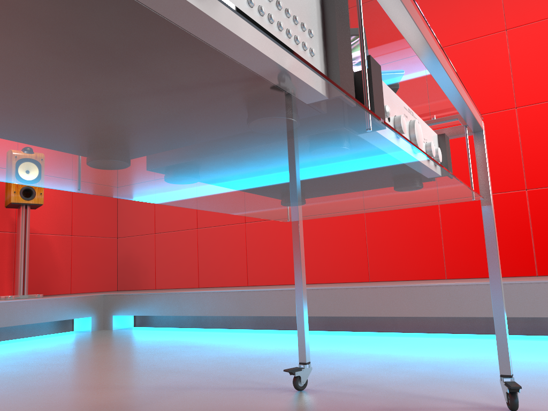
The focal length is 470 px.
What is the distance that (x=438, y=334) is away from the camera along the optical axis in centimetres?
235

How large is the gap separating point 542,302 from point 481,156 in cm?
116

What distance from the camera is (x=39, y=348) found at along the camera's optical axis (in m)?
2.54

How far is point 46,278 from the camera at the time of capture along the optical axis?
12.8ft

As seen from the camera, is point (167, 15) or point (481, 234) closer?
point (167, 15)

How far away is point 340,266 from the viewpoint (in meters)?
3.34

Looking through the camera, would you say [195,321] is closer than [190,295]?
No

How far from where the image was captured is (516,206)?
9.16 ft

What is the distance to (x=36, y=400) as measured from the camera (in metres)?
1.37

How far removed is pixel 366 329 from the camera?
8.44 feet

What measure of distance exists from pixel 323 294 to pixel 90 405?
4.73 feet

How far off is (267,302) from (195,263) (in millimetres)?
1488

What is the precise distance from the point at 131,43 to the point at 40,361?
2.16 meters

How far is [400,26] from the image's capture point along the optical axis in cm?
64

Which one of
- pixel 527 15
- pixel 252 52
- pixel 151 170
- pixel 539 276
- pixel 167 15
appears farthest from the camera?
pixel 527 15

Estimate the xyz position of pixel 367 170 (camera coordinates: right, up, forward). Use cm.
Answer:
(14, 5, 72)

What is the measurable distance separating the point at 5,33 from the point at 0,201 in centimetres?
388

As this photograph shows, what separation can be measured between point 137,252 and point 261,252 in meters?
1.37

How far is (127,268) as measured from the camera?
14.6 feet

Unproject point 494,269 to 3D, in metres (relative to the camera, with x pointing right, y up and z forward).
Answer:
(0.52, -0.15, 1.12)

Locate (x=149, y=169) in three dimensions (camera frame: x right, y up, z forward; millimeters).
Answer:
(-170, 49, 649)

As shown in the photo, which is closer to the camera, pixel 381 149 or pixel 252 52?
pixel 252 52

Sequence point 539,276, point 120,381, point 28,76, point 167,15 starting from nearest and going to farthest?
point 167,15, point 28,76, point 120,381, point 539,276
